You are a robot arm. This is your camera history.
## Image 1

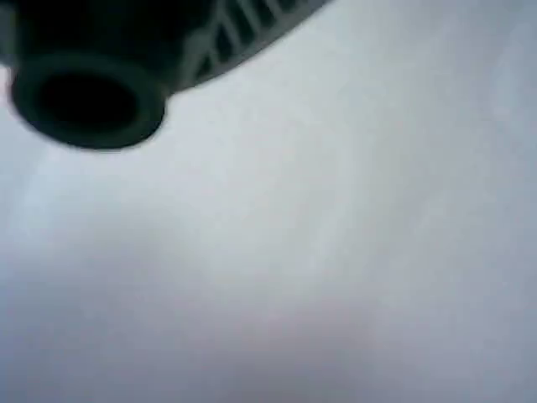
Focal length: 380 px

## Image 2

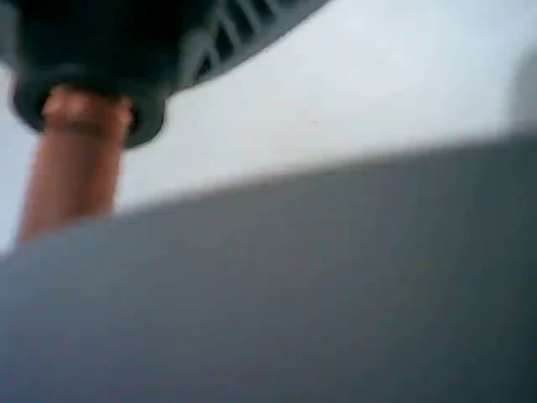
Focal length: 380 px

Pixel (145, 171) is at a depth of 29.7cm.
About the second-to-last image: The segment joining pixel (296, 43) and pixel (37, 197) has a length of 13.8cm.
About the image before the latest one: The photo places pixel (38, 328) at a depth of 20.5cm.
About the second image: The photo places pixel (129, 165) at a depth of 30.2cm.
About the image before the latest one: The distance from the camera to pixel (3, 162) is 17.3cm.
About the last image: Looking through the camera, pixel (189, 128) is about 32.3cm away.
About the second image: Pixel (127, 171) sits 29.7cm from the camera.
